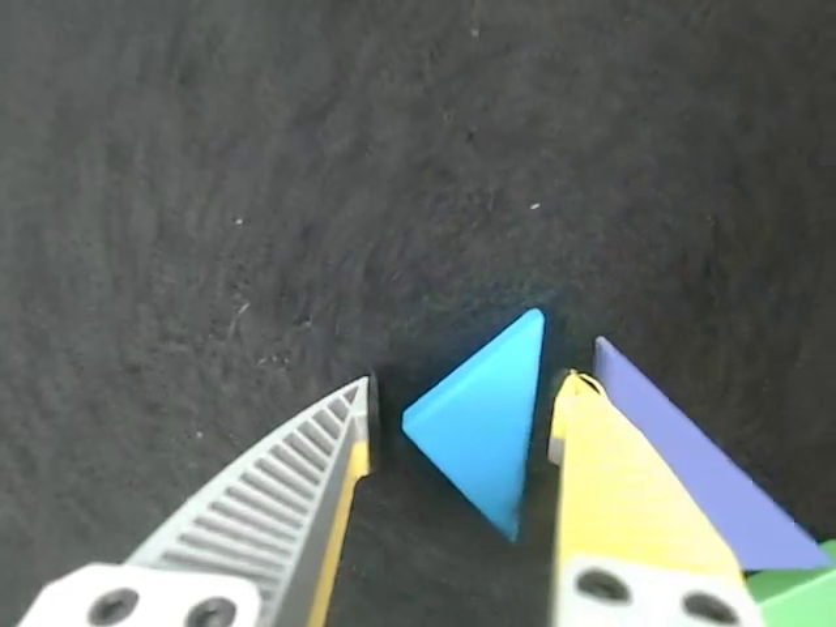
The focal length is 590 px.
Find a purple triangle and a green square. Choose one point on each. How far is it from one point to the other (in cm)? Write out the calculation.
Purple triangle: pixel (692, 474), depth ≈ 10.3 cm
Green square: pixel (800, 600), depth ≈ 11.5 cm
Difference across the image ≈ 3.9 cm
Depth difference = 11.5 - 10.3 = 1.2 cm
Total distance = √(difference across the image² + depth difference²) = √(3.9² + 1.2²) = 4.1 cm
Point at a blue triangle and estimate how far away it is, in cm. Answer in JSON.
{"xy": [483, 418], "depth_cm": 10.8}
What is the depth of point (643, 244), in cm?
10.2
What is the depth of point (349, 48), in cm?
9.6
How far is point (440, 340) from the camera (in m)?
0.11
